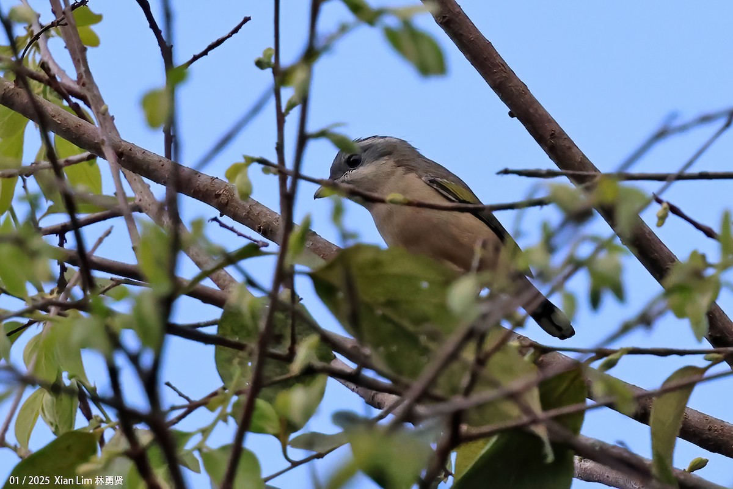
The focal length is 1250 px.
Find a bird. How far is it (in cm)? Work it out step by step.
Pixel: (436, 225)
Endpoints: (339, 151), (572, 328)
Span in pixels = √((572 − 339)² + (328 − 151)²) = 293 px
True span ≈ 14.3 cm
Depth = focal length × true span / span in pixels = 1250 × 14.3 / 293 = 61.0 cm
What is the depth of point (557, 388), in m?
0.361
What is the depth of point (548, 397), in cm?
36.3
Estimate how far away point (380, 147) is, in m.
0.677
